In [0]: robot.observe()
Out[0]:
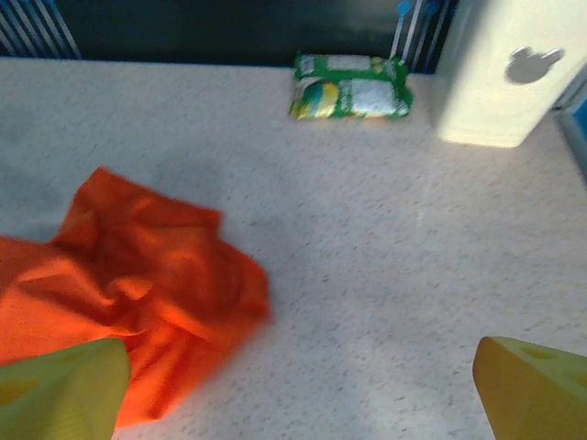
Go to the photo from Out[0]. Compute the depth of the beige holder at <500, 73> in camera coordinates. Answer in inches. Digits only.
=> 14.7
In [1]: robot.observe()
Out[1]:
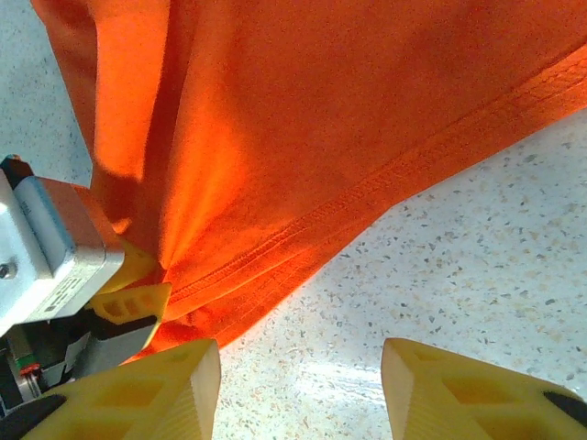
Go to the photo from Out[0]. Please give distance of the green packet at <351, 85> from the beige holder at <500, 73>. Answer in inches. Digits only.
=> 7.1
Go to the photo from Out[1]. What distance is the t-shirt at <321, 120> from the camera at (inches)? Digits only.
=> 7.3
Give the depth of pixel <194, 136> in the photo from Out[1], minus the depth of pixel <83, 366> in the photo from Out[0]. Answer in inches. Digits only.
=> 5.1
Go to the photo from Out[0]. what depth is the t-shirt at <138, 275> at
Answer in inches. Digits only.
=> 12.2
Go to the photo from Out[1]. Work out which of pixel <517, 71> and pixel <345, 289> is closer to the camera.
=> pixel <517, 71>
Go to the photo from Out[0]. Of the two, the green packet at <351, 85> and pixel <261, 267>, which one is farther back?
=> green packet at <351, 85>
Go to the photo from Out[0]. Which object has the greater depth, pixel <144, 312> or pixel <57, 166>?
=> pixel <57, 166>
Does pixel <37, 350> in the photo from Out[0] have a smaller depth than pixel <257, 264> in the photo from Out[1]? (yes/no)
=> No
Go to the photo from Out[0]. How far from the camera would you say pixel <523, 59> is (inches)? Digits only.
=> 14.1
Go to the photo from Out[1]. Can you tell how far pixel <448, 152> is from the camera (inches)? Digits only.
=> 6.2
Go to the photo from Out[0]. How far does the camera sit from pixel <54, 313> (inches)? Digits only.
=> 10.2
